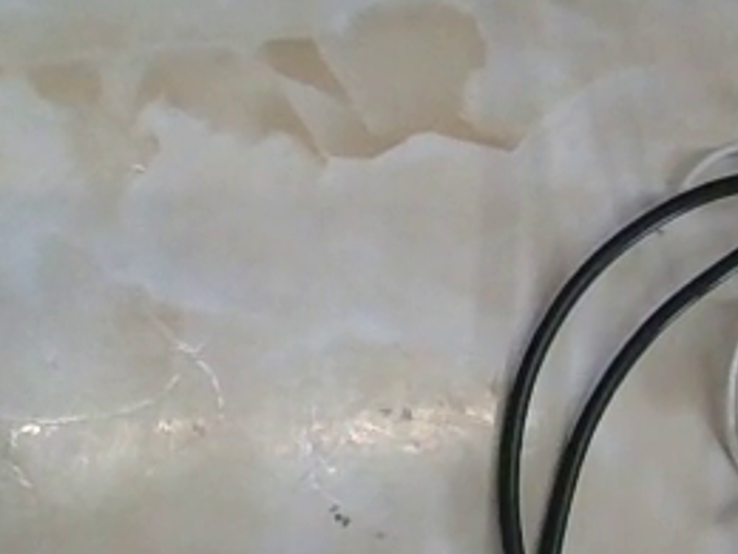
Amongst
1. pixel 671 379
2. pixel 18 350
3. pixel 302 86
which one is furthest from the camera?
pixel 671 379

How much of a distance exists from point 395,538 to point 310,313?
0.036 metres

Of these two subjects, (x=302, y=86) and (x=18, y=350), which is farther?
(x=302, y=86)

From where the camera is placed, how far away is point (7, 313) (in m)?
0.156

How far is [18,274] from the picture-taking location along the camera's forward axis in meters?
0.157

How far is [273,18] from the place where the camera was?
176 mm

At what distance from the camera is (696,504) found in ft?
0.644

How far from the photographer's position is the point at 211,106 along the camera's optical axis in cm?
17.1

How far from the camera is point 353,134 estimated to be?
0.179m

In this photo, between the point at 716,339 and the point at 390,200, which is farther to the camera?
the point at 716,339

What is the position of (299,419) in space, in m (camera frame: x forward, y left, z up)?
(0.171, 0.010, -0.021)

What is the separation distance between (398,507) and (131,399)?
0.044 metres

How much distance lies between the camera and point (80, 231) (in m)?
0.161

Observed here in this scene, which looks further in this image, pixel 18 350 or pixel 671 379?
pixel 671 379

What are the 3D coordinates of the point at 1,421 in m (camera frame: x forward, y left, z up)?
(0.154, 0.050, -0.019)

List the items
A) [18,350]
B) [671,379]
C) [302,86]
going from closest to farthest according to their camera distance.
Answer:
[18,350]
[302,86]
[671,379]

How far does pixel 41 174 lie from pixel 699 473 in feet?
0.396

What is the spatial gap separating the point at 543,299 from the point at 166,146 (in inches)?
2.67

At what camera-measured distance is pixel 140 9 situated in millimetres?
168

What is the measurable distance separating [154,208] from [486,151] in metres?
0.057

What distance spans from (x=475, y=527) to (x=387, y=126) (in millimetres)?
65

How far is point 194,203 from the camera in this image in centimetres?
16.8

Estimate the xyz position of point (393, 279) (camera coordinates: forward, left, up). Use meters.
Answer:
(0.179, -0.004, 0.000)
